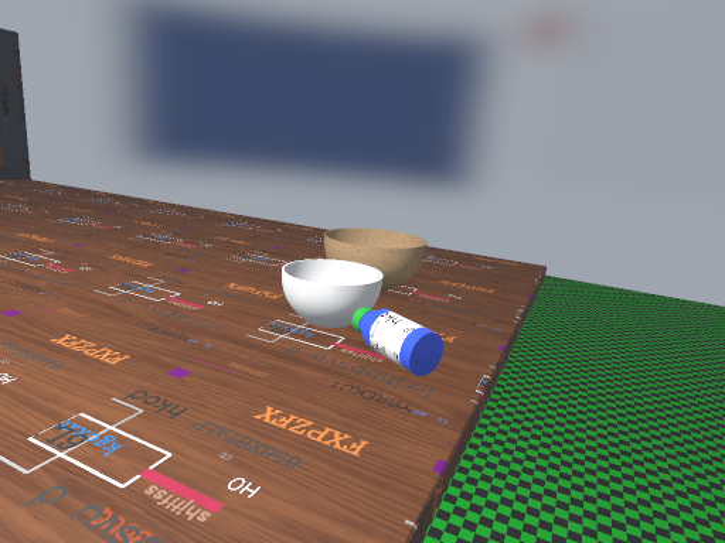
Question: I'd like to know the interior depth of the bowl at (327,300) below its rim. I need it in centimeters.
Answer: approximately 6.2 centimeters

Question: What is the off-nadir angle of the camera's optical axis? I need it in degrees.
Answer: approximately 76 deg

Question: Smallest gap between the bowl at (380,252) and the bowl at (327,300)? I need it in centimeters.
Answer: approximately 3.5 centimeters

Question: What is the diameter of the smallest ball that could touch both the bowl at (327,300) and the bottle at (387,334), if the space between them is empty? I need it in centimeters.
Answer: approximately 0.8 centimeters

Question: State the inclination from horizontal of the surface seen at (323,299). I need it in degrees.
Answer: approximately 80 deg

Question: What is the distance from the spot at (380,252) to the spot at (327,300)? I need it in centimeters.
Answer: approximately 16.6 centimeters

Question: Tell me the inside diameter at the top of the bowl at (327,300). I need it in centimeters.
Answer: approximately 12.1 centimeters

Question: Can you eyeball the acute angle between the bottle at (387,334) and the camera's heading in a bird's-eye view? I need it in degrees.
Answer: approximately 38 deg

